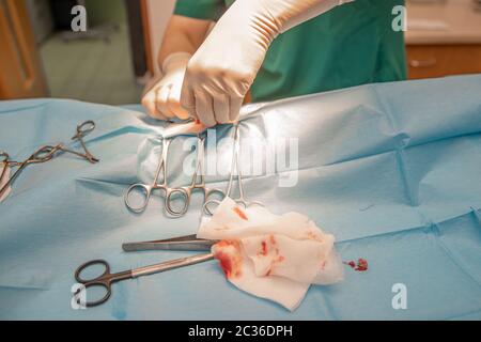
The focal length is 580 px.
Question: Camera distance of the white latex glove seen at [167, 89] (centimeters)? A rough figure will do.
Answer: 73 centimeters.

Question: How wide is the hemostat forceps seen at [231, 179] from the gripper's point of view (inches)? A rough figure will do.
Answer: I'd estimate 2 inches.

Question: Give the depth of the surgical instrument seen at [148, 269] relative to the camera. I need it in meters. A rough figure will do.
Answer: The depth is 0.56 meters.

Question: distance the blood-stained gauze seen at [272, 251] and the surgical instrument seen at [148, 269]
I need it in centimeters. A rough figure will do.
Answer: It comes to 12 centimeters.

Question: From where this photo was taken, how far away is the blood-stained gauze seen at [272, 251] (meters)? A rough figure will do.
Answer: 0.56 meters, roughly.

